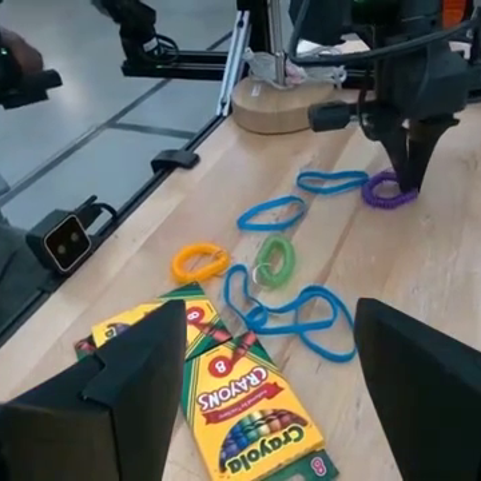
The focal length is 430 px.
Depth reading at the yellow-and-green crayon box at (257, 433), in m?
0.274
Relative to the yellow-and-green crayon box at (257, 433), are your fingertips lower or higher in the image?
higher
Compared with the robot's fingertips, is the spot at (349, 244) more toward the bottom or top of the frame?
top
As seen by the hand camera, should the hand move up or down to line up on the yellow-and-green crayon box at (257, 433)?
down
